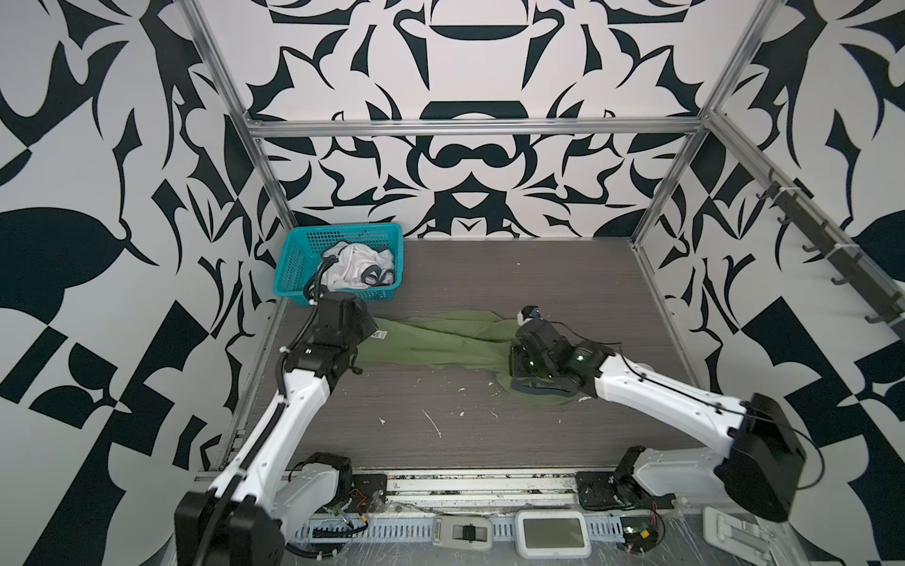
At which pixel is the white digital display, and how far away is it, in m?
(540, 534), 0.670 m
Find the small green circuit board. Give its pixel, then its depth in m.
(640, 534), 0.711 m
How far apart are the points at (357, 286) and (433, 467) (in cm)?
48.3
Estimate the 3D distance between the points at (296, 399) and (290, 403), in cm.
0.8
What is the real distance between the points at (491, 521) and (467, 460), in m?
0.126
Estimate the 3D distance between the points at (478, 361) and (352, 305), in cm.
42.7
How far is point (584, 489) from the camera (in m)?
0.748
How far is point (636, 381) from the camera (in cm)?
52.3
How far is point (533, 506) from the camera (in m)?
0.737
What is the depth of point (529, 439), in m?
0.827
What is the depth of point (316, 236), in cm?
114.2
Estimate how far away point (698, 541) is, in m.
0.698
